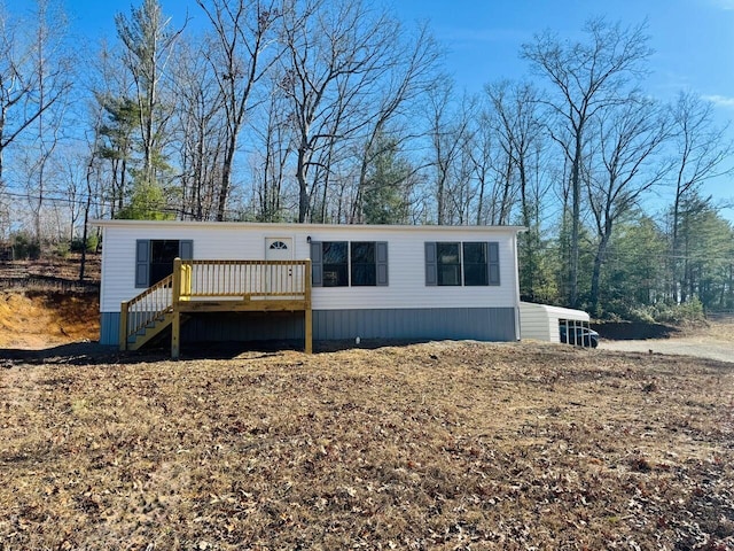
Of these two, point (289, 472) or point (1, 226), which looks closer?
point (289, 472)

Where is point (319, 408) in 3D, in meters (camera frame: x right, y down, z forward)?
(-0.57, 1.59, 5.26)

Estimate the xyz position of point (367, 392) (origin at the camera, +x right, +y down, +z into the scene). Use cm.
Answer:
(1, 163, 612)

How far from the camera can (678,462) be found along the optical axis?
12.0 feet

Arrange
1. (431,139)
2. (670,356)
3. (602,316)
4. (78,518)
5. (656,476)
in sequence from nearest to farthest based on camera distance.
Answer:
(78,518), (656,476), (670,356), (602,316), (431,139)

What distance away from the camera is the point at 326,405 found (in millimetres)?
5371

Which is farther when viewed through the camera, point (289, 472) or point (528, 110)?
point (528, 110)

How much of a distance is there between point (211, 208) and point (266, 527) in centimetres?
1798

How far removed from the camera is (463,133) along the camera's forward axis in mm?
25750

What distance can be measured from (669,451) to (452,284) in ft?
25.2

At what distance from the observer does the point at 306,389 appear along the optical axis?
20.1ft

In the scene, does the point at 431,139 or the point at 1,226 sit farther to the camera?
the point at 431,139

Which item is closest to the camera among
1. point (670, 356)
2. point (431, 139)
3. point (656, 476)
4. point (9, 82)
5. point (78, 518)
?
point (78, 518)

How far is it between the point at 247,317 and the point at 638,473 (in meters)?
8.70

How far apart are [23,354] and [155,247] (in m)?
3.30

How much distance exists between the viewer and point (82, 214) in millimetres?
24141

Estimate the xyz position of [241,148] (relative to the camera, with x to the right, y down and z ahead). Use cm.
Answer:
(-658, -664, 2294)

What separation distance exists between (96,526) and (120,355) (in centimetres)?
682

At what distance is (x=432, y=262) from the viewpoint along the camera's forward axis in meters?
11.3

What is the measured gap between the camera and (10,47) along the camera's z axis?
1706 cm

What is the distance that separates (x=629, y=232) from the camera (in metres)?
24.6

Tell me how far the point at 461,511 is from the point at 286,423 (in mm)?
2324

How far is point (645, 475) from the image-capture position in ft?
11.1
